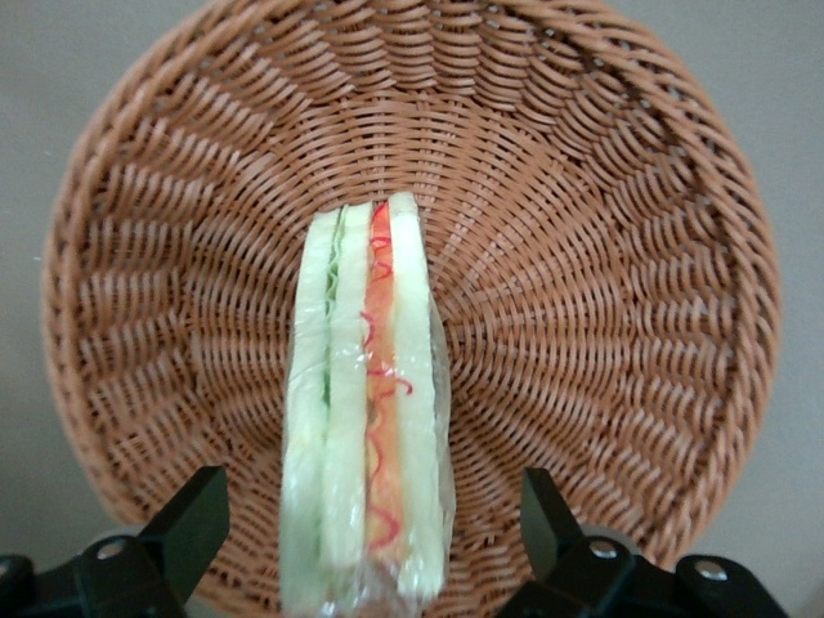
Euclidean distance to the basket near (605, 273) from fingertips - 142mm
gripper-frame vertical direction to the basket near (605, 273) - up
